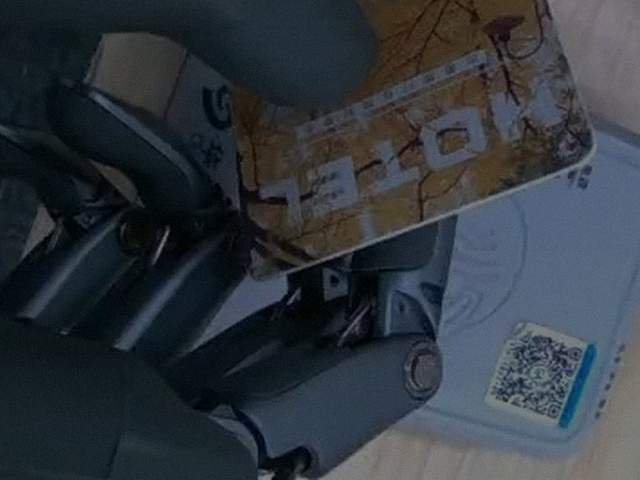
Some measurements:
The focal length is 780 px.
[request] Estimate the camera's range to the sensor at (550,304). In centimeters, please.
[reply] 19.8 cm
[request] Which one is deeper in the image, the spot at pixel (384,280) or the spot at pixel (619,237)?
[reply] The spot at pixel (619,237)
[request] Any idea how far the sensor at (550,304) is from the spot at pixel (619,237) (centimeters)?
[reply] 2.6 cm
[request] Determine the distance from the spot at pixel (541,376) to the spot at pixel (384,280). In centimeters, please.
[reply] 8.8 cm
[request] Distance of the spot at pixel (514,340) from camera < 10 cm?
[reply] No
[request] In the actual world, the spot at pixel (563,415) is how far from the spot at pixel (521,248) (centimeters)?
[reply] 4.8 cm
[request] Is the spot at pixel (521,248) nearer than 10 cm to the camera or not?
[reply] No
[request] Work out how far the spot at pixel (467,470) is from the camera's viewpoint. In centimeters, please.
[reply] 21.3 cm
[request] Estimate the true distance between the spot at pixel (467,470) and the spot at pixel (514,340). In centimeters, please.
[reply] 4.1 cm
